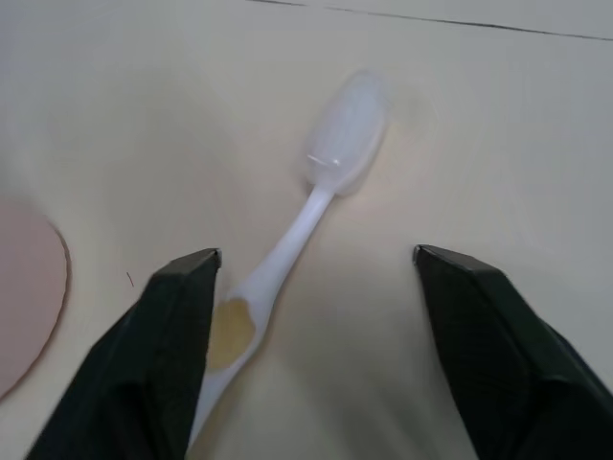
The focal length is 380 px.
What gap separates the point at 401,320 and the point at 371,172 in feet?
0.149

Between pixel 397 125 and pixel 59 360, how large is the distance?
0.129 metres

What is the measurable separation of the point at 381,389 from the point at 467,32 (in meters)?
0.123

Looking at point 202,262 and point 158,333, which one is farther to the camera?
point 202,262

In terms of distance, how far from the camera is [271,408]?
3.71 inches

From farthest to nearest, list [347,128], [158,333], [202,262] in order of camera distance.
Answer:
1. [347,128]
2. [202,262]
3. [158,333]

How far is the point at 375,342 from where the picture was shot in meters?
0.095

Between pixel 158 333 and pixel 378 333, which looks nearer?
pixel 158 333

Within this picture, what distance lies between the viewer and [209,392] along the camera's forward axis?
0.090 meters

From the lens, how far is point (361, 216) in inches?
4.38

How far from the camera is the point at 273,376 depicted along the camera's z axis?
0.098 metres

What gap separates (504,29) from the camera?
5.16 inches

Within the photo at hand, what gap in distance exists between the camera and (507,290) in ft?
0.224

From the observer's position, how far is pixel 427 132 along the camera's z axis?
11.7cm

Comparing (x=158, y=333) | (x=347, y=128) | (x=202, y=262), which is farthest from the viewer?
(x=347, y=128)

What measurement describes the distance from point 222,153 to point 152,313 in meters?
0.084

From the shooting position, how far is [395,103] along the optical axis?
124 mm

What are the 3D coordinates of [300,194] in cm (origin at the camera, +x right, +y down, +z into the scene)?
(0.0, -1.0, 12.0)

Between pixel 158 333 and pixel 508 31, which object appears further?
pixel 508 31

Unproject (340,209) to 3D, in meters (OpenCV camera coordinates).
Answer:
(0.012, -0.005, 0.114)

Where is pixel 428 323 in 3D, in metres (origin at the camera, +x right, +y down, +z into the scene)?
(0.032, 0.024, 0.094)

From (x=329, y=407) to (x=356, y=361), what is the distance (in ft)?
0.042

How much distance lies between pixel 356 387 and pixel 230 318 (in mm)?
36
